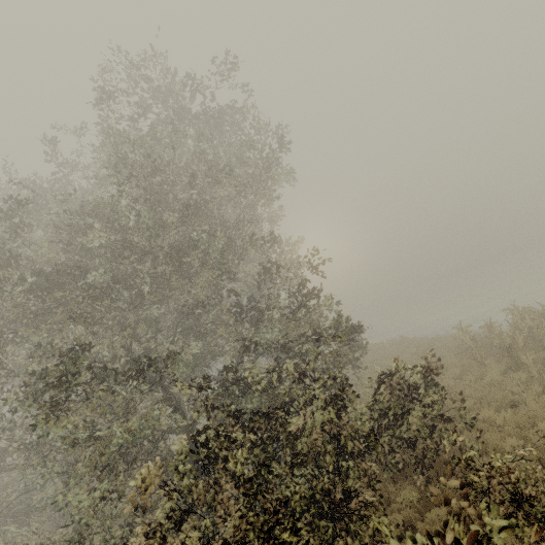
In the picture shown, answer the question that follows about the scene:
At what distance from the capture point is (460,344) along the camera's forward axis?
60.0ft

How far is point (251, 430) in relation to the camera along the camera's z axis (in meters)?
6.32

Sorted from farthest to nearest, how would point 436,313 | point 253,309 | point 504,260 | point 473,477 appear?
point 504,260 → point 436,313 → point 253,309 → point 473,477

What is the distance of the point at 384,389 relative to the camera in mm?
9674

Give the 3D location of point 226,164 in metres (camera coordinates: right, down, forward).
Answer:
(-1.42, -3.35, 10.19)

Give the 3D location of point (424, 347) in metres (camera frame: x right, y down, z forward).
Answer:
(10.01, 4.91, 21.40)

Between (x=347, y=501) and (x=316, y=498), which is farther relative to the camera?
(x=347, y=501)

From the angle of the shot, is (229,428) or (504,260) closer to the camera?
(229,428)

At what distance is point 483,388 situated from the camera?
12718mm

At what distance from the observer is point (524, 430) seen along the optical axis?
919cm

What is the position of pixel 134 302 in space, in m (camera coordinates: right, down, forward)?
(-4.40, 0.95, 10.69)

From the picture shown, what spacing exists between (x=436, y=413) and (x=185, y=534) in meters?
8.70

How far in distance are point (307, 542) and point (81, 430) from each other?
5582mm

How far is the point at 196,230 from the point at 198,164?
4.02m

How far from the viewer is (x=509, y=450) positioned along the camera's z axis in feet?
27.9

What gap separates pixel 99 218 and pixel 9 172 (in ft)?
34.5

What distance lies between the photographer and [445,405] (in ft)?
42.8

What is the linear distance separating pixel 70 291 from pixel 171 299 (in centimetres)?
312

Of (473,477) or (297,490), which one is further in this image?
(297,490)

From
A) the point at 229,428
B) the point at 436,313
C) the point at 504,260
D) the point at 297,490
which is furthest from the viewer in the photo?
the point at 504,260
